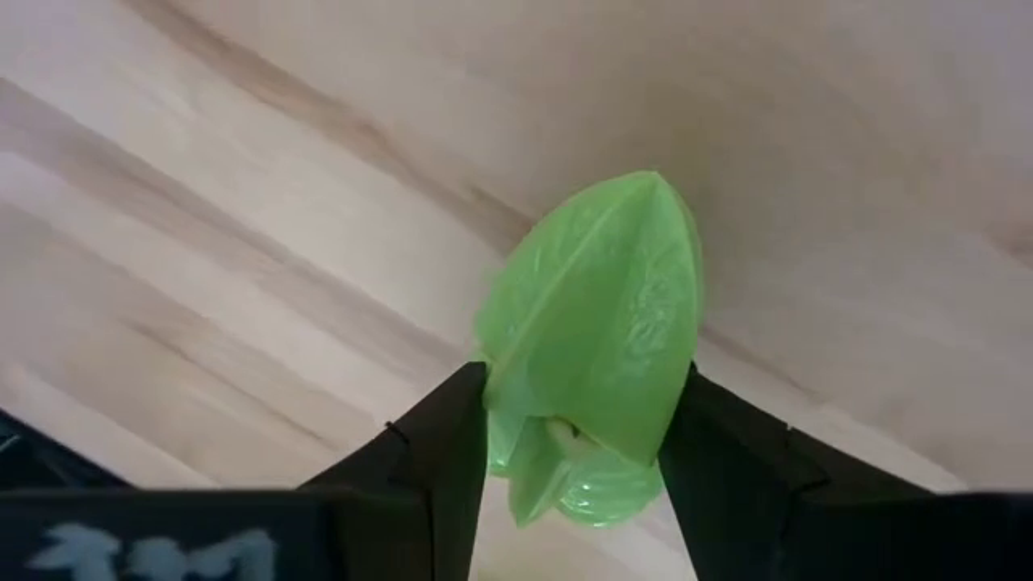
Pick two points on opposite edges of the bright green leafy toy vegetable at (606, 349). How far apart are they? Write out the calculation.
Real span ~ 3.8 cm
Edge pixels: (481, 349), (693, 349)
Span in pixels = 693 - 481 = 212 px
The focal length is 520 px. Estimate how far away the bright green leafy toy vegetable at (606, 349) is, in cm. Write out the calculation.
Distance = focal length * real span / span in pixels = 520 * 3.8 / 212 = 9.3 cm
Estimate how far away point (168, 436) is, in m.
0.19
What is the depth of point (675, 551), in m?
0.16
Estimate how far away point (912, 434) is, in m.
0.12
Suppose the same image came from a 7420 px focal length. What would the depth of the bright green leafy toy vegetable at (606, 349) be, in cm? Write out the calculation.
Distance = focal length * real span / span in pixels = 7420 * 3.8 / 212 = 133.0 cm
